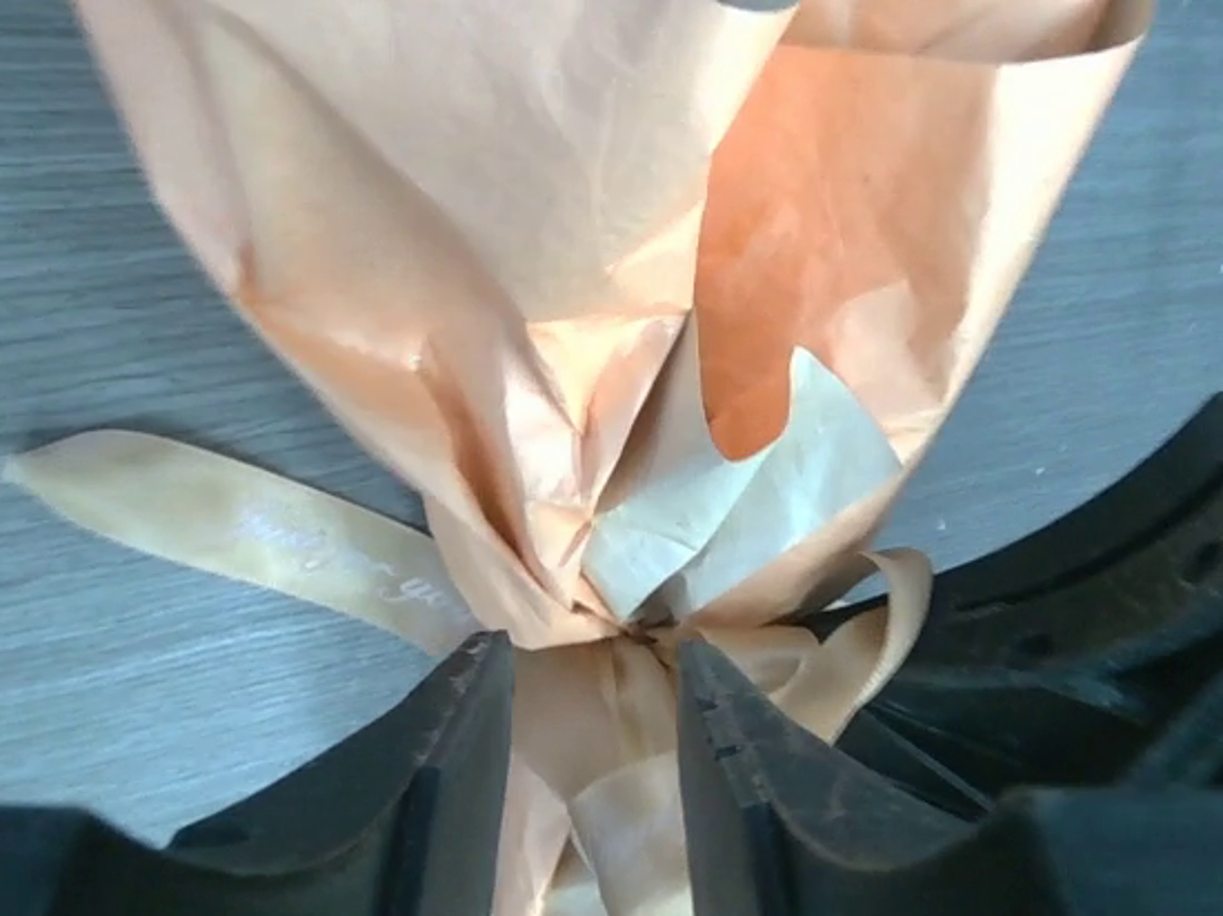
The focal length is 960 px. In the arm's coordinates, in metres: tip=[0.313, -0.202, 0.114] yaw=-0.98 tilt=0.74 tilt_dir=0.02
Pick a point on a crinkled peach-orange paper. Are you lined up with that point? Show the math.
Crinkled peach-orange paper: pixel (614, 236)
Going straight down, the gripper lands at: (502, 586)
Error right in the image ≈ -0.003 m
Error up in the image ≈ 0.061 m
Image right, in the arm's axes = (cos(yaw), sin(yaw)) = (cos(-0.98), sin(-0.98)) = (0.557, -0.830)
Image up, in the arm's axes = (-sin(yaw), cos(yaw)) = (0.830, 0.557)
Move = error right × image right + error up × image up = -0.003 × (0.557, -0.830) + 0.061 × (0.830, 0.557) = (0.049, 0.036) m
Goal = tip + move = (0.313, -0.202) + (0.049, 0.036) = (0.362, -0.166) m
Length of the move = √(0.049² + 0.036²) = 0.061 m
Lined up (within 0.02 m)? 0.061 ≥ 0.02, so no
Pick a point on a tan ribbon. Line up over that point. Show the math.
Tan ribbon: pixel (183, 503)
Going straight down, the gripper lands at: (502, 586)
Error right in the image ≈ -0.050 m
Error up in the image ≈ 0.007 m
Image right, in the arm's axes = (cos(yaw), sin(yaw)) = (cos(-0.98), sin(-0.98)) = (0.557, -0.830)
Image up, in the arm's axes = (-sin(yaw), cos(yaw)) = (0.830, 0.557)
Move = error right × image right + error up × image up = -0.050 × (0.557, -0.830) + 0.007 × (0.830, 0.557) = (-0.022, 0.045) m
Goal = tip + move = (0.313, -0.202) + (-0.022, 0.045) = (0.291, -0.157) m
Length of the move = √((-0.022)² + 0.045²) = 0.050 m
Lined up already (within 0.02 m)? 0.050 ≥ 0.02, so no
